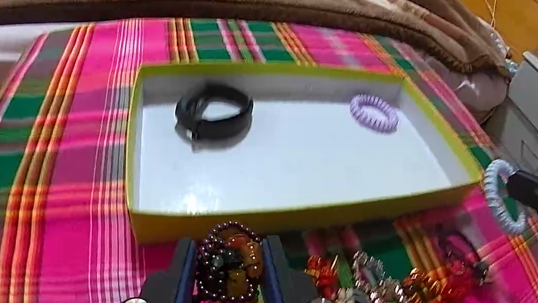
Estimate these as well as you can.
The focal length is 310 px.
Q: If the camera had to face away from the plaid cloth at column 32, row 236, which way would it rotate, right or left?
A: right
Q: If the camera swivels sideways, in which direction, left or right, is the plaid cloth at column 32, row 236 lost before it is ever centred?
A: right
